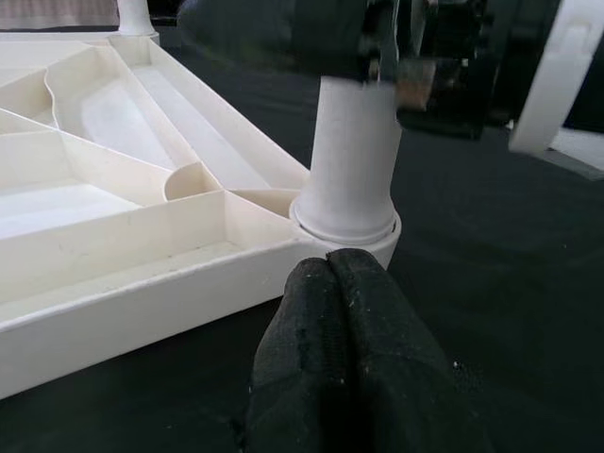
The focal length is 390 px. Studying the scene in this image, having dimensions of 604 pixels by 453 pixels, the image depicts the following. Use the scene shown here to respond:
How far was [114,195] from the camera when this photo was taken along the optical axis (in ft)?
0.853

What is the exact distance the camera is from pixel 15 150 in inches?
10.12

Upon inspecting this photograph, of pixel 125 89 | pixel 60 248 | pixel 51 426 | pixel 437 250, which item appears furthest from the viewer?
pixel 125 89

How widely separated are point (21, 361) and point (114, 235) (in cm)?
6.8

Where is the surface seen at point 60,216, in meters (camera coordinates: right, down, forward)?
(-0.153, -0.008, 0.242)

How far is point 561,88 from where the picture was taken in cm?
9.3

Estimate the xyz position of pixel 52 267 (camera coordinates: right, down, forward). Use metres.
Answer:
(-0.121, 0.019, 0.185)

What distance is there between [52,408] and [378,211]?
0.519 ft

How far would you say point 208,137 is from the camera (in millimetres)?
336

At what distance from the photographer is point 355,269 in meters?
0.080

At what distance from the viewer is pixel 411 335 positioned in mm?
63

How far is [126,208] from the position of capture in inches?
9.81

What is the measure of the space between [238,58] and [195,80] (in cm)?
29.4

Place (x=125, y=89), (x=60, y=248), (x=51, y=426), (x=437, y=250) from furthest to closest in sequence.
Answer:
(x=125, y=89), (x=437, y=250), (x=60, y=248), (x=51, y=426)

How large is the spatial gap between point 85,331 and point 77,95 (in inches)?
12.42

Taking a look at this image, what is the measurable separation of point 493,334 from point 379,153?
0.346 ft

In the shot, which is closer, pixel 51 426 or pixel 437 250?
pixel 51 426

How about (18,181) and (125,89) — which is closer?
(18,181)

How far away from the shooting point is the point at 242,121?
0.298m

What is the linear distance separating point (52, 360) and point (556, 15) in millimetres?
196

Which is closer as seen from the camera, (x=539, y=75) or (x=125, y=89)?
(x=539, y=75)

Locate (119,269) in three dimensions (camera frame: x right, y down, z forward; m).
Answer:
(-0.098, 0.022, 0.205)

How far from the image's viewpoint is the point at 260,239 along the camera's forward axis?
0.210m
